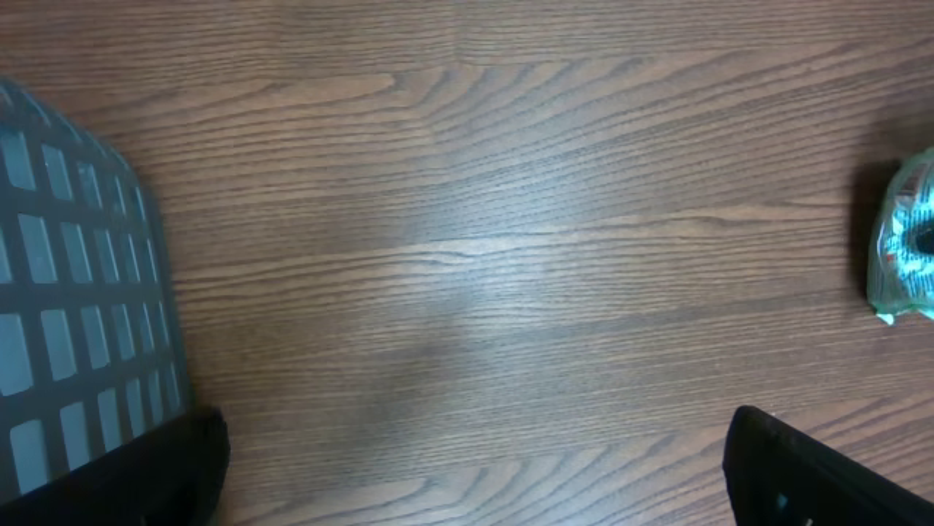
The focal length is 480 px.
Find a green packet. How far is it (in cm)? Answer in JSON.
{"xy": [899, 291], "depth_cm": 33.6}
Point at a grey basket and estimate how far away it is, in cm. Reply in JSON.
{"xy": [92, 355], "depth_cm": 20.2}
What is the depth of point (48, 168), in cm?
19.7
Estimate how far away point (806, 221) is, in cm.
36.8
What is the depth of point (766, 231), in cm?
36.4
